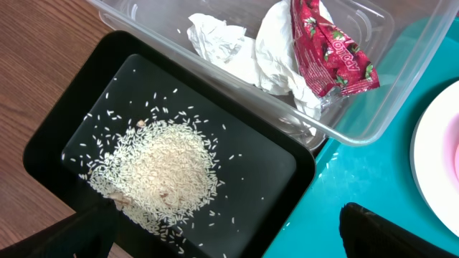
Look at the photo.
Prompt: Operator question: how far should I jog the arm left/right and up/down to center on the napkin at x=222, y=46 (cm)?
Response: left 0.7, up 4.6

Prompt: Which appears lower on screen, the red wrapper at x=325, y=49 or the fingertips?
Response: the fingertips

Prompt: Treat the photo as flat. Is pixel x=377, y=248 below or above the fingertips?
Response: below

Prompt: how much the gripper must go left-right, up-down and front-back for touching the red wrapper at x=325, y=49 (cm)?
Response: right 8.7, up 4.4, forward 15.1

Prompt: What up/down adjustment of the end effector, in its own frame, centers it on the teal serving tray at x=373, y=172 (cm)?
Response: down 8.3

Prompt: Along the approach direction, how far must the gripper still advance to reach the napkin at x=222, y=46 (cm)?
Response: 15.7

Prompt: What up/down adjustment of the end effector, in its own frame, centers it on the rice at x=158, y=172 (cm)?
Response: down 9.3

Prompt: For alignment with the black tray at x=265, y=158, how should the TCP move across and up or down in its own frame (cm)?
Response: right 4.0, down 7.5

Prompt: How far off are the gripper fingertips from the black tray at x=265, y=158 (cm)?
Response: 17.6

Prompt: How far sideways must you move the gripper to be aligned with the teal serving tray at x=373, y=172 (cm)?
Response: right 15.8

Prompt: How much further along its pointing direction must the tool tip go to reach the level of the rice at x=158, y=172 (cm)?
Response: 15.1

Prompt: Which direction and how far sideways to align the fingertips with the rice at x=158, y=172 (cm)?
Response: left 8.4

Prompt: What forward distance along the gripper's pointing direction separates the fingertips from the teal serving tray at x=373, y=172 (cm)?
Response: 13.8

